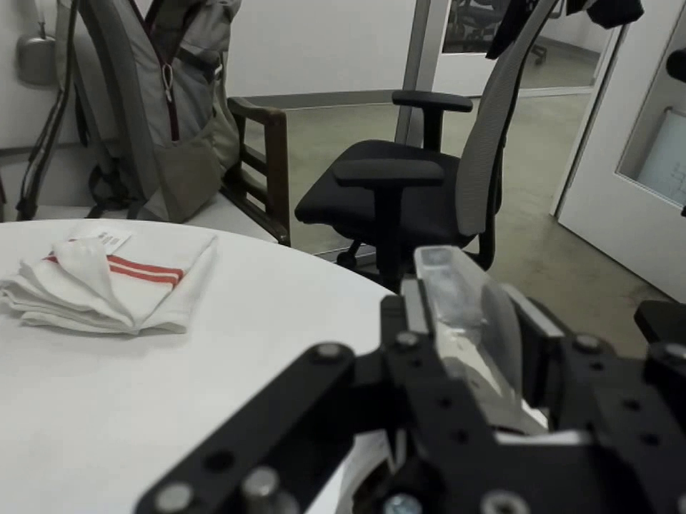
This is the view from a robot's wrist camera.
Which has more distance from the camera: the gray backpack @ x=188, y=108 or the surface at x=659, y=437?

gray backpack @ x=188, y=108

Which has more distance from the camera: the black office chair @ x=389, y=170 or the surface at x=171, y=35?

black office chair @ x=389, y=170

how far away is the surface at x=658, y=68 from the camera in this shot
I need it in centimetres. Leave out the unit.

213.8

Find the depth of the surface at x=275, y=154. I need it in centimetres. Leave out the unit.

101.2

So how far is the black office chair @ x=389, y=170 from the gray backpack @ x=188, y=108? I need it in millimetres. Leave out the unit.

410

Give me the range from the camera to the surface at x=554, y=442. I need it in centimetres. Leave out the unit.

9.7

